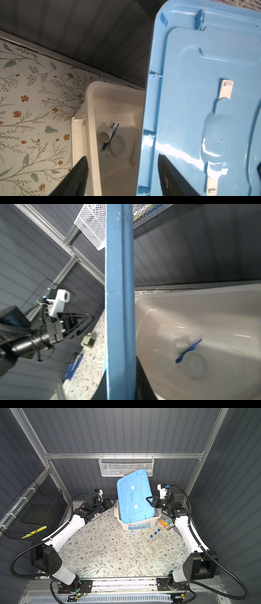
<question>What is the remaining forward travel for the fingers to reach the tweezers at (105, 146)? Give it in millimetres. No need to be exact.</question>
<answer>212 mm from the fingertips.</answer>
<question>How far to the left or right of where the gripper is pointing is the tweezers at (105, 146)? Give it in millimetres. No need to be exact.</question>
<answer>Approximately 56 mm left.</answer>
